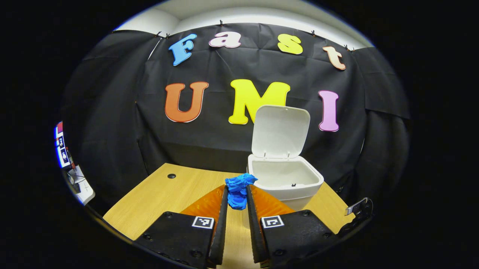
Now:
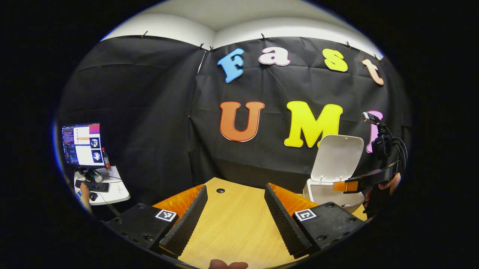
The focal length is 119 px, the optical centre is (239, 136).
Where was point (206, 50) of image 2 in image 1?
[161, 38]
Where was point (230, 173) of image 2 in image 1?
[179, 156]
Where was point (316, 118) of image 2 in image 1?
[260, 95]
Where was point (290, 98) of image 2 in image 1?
[235, 77]
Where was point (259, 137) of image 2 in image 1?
[204, 116]
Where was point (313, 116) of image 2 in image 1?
[258, 93]
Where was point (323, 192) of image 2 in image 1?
[268, 169]
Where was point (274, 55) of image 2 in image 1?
[225, 38]
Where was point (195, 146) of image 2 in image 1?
[143, 133]
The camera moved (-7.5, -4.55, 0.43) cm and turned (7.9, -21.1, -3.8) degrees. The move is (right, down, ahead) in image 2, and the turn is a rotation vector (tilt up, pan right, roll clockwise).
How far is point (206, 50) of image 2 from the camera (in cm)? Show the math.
Match in image 1: (161, 38)
Lens distortion: too large to triangulate
Depth by eye ≈ 89.0 cm
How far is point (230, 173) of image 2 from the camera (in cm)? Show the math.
Match in image 1: (179, 156)
Lens distortion: too large to triangulate
Depth by eye ≈ 81.9 cm
